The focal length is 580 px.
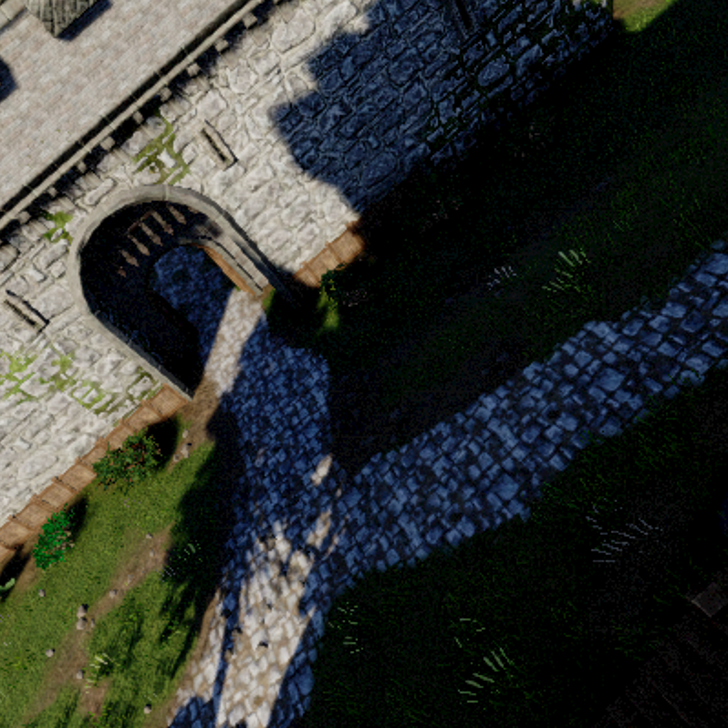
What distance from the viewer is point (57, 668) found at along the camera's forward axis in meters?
15.6

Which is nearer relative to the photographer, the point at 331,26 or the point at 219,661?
the point at 219,661

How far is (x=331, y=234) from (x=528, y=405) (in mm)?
10092

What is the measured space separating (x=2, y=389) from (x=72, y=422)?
2.38m

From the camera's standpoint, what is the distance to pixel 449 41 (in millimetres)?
18078

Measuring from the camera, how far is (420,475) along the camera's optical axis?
42.8ft

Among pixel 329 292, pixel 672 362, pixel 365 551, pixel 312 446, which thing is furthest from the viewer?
pixel 329 292

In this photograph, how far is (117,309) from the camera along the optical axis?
20.1 m

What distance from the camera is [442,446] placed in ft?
42.9

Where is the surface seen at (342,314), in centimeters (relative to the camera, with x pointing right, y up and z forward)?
(-74, 159, 1863)

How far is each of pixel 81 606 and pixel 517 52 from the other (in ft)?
71.6

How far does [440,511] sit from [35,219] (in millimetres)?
12927

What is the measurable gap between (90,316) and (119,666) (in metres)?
9.56

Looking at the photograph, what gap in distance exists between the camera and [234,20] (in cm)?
1478

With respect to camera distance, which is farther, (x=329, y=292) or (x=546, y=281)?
(x=329, y=292)

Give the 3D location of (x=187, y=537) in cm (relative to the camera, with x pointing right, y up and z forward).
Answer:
(-479, -464, 1559)

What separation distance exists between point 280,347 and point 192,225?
211 inches

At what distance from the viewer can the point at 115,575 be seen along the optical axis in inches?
655

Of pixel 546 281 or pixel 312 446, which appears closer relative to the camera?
pixel 546 281

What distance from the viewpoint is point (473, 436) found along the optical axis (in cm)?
1264

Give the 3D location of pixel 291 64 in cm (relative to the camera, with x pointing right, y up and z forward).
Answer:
(-212, 859, 1634)

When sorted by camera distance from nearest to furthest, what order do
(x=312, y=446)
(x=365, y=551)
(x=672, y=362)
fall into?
(x=672, y=362) → (x=365, y=551) → (x=312, y=446)

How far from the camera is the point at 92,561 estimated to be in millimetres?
17554
